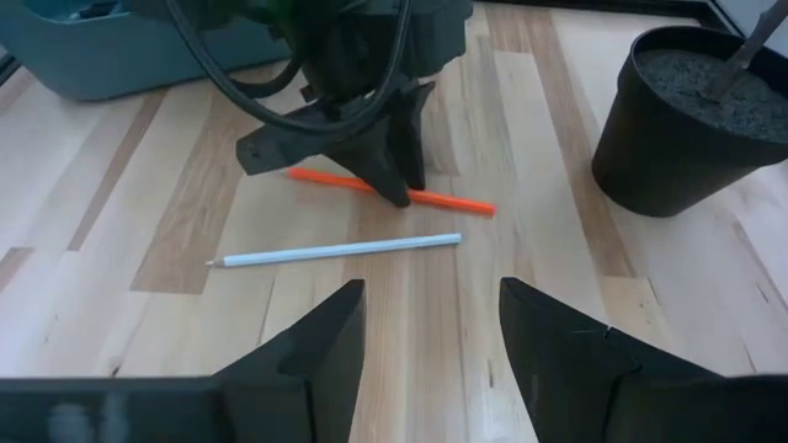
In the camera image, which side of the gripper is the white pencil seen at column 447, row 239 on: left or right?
right
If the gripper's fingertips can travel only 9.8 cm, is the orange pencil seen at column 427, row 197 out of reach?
Yes.
